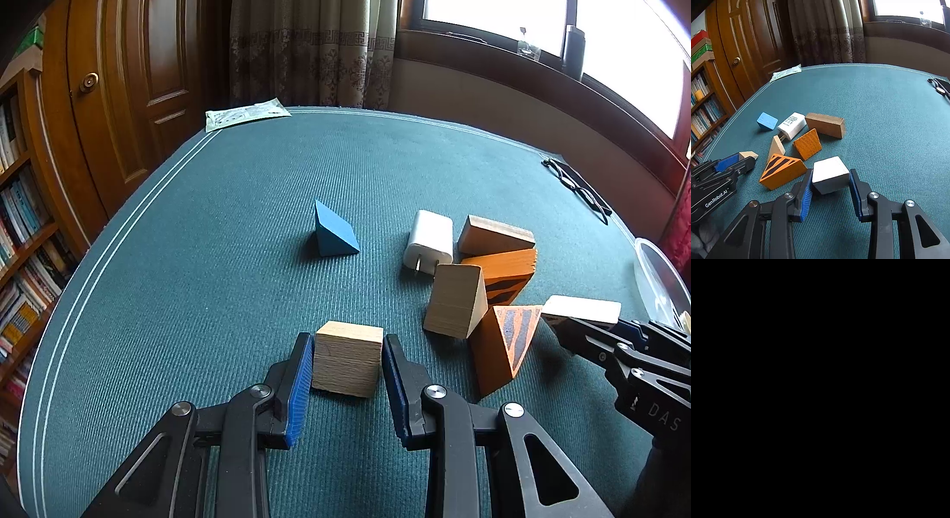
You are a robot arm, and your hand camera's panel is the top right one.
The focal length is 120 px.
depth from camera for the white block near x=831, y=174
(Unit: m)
It's 0.091 m away.
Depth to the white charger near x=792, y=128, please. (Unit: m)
Depth: 0.187 m.
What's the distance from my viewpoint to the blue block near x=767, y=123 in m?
Estimated at 0.226 m.
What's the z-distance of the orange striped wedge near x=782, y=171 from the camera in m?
Maybe 0.127 m.
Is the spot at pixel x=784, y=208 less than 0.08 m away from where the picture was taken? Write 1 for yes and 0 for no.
1
